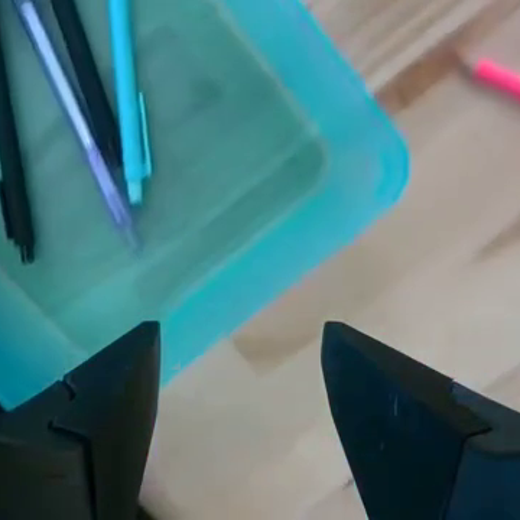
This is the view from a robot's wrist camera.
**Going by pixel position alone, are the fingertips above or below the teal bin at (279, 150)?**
below

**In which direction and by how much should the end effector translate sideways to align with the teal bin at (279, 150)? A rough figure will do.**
26 millimeters to the right

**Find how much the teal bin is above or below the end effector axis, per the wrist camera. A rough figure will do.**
28 millimeters up

